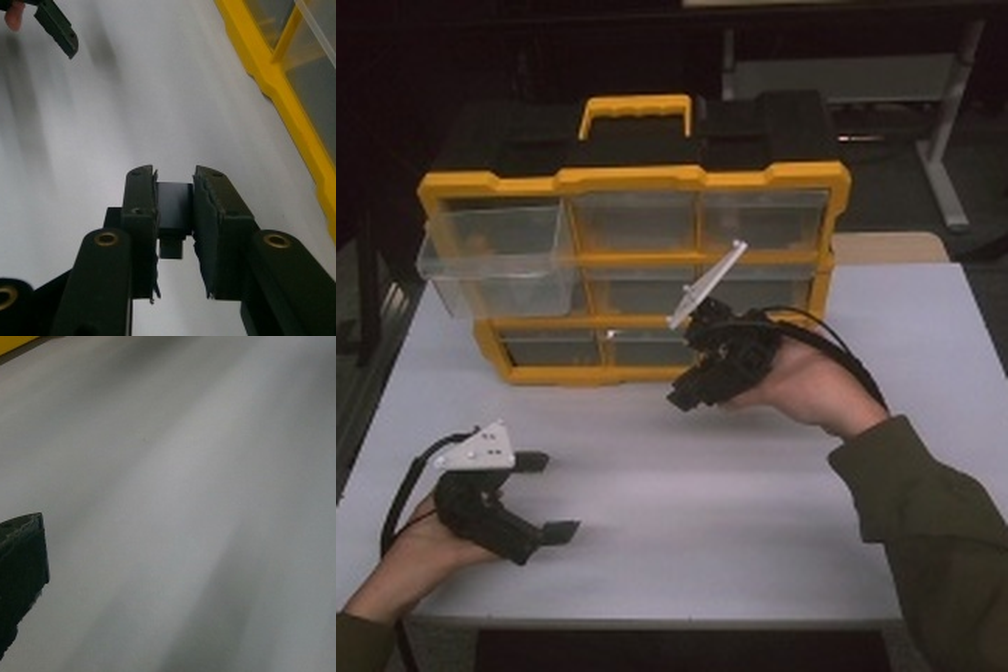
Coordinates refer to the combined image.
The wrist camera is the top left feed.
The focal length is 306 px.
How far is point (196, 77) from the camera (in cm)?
27.3
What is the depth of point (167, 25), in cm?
29.4
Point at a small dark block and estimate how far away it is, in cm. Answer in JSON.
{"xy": [173, 210], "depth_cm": 9.2}
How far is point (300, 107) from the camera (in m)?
0.228
